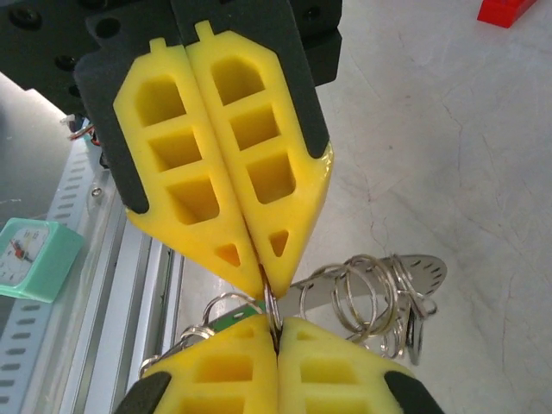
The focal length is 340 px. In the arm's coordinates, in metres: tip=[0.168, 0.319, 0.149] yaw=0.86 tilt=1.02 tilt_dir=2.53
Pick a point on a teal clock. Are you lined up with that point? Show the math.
Teal clock: pixel (39, 250)
Going straight down, the gripper lands at: (314, 379)
Offset right in the picture ≈ -0.208 m
Offset up in the picture ≈ 0.094 m
Picture right, in the arm's axes = (cos(yaw), sin(yaw)) = (cos(0.86), sin(0.86)) = (0.652, 0.758)
Picture up, in the arm's axes = (-sin(yaw), cos(yaw)) = (-0.758, 0.652)
Move = offset right × picture right + offset up × picture up = -0.208 × (0.652, 0.758) + 0.094 × (-0.758, 0.652) = (-0.207, -0.096) m
Goal = tip + move = (0.168, 0.319) + (-0.207, -0.096) = (-0.039, 0.223) m
Length of the move = √((-0.207)² + (-0.096)²) = 0.228 m
Lined up (within 0.02 m)? 0.228 ≥ 0.02, so no
